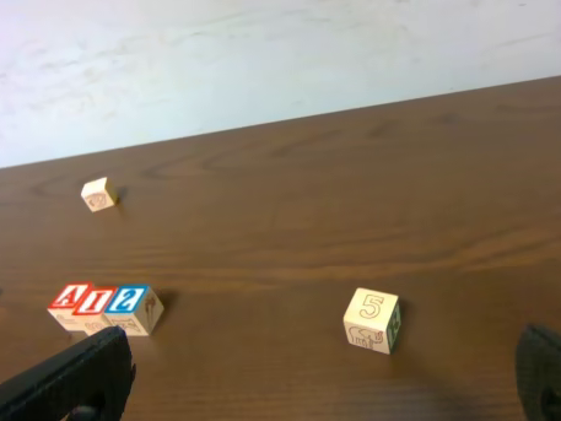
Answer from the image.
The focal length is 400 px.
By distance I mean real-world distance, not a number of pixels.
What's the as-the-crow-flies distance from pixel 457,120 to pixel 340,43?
0.203 m

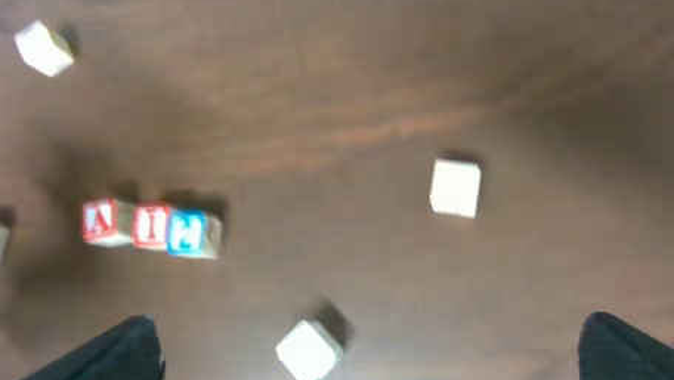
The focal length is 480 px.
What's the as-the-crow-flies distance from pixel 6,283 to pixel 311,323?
0.292 m

